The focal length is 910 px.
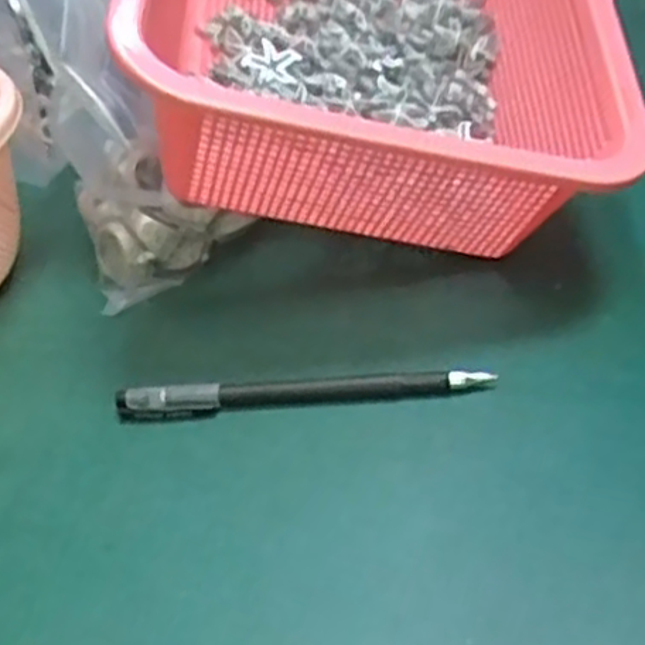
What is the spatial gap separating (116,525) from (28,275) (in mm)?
182

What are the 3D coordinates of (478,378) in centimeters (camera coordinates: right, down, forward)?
(6.3, 2.4, 37.0)

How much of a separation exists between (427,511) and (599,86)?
0.200 m

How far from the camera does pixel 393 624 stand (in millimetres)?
288

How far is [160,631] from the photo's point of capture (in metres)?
0.290

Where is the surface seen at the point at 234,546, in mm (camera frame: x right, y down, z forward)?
(-32, 80, 315)

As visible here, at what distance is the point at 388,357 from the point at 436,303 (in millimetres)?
42

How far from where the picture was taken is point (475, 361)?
1.245ft

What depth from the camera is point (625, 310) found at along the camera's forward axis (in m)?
0.402

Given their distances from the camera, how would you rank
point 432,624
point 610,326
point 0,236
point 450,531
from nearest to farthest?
point 432,624, point 450,531, point 610,326, point 0,236

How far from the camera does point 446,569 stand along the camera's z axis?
12.04 inches

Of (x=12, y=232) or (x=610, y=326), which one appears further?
(x=12, y=232)

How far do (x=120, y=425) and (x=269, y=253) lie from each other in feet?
0.401

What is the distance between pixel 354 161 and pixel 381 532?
14.0 centimetres

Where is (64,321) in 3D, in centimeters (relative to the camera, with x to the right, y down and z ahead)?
(-12.3, 0.1, 43.1)

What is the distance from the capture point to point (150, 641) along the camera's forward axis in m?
0.288

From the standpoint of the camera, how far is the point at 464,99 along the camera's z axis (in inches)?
19.01

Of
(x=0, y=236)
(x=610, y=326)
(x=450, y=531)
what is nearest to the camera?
(x=450, y=531)

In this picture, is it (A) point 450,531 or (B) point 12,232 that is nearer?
(A) point 450,531

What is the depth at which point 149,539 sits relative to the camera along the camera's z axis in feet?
1.053

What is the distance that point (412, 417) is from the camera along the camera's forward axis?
0.364 metres

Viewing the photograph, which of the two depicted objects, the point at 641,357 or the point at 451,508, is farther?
the point at 641,357

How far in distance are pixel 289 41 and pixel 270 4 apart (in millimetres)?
41
